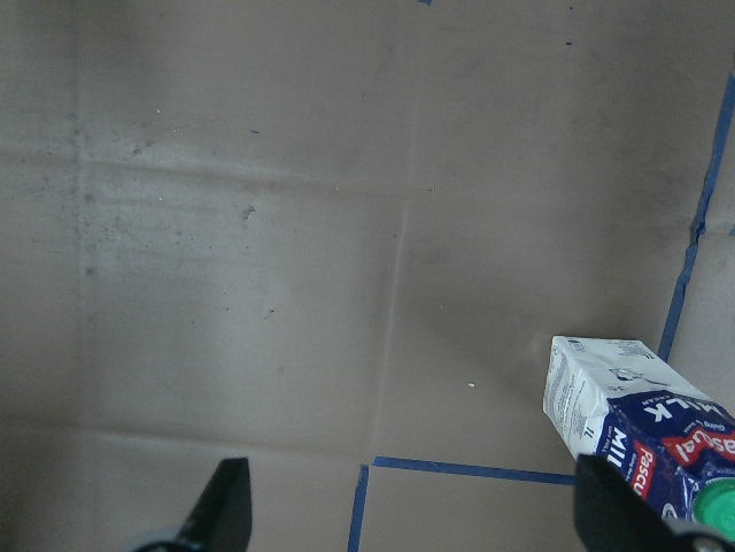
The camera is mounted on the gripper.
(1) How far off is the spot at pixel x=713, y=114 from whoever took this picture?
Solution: 15.8 in.
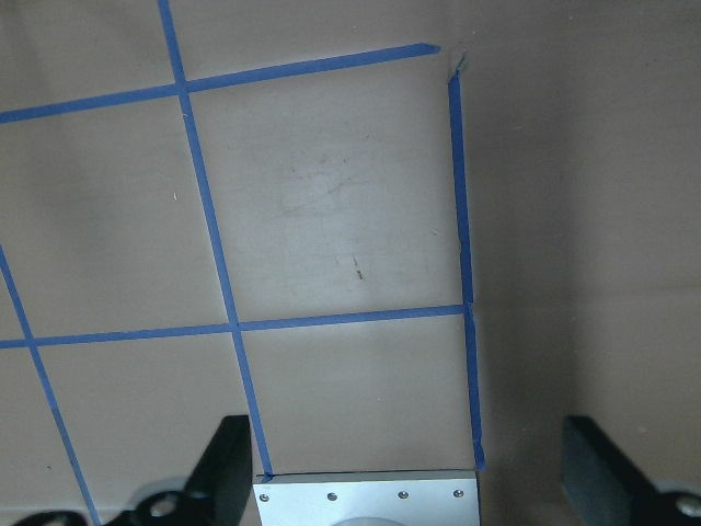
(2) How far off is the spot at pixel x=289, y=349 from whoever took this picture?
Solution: 21.0 in.
